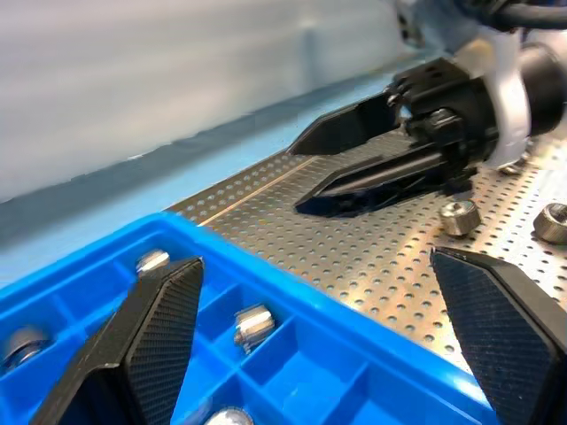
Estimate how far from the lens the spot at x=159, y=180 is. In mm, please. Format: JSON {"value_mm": 541}
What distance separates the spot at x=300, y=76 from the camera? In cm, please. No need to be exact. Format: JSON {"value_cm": 85}
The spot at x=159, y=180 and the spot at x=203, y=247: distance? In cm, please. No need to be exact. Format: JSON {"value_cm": 30}
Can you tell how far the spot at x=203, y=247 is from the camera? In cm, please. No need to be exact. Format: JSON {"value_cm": 28}
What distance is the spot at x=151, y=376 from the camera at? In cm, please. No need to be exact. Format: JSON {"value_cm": 7}
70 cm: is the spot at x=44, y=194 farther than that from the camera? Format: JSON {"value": false}
